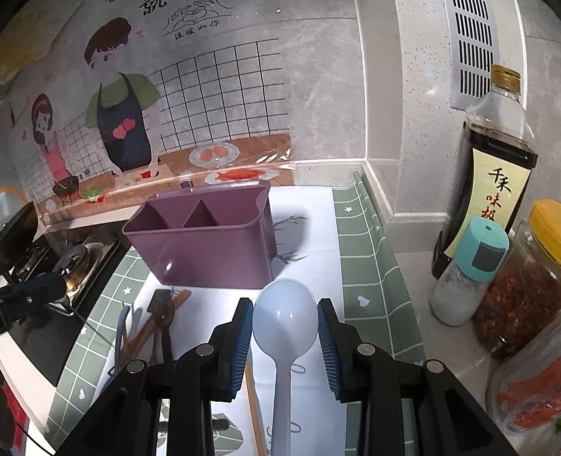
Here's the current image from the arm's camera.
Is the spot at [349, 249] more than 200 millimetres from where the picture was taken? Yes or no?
yes
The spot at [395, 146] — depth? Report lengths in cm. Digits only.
25.7
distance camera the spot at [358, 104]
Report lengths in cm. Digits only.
38.1
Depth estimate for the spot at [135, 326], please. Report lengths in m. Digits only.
0.262
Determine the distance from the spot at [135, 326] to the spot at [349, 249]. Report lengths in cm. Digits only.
32.4
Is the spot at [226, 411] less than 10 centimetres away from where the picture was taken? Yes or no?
no
